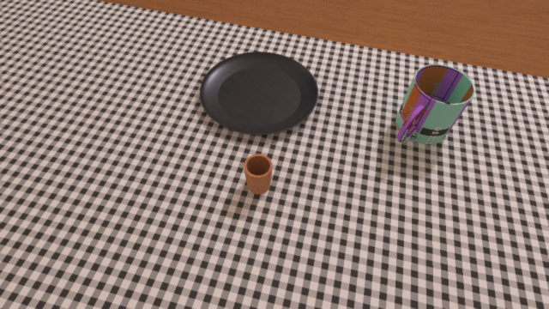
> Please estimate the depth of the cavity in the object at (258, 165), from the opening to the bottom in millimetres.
37
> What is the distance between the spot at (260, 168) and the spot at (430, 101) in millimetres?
211
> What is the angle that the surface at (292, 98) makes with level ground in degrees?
0
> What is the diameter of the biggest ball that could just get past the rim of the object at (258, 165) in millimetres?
26
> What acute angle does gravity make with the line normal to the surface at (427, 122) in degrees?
89
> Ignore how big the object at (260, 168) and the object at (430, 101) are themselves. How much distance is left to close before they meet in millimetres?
155
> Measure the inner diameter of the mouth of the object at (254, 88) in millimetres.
163
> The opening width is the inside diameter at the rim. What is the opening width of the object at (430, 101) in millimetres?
67
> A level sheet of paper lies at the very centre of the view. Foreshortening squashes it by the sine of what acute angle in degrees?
54
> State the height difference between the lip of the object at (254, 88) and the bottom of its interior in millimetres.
10
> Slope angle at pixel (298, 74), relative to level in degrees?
21
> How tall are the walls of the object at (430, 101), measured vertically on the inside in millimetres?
66
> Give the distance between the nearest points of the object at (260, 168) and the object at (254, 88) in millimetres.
52
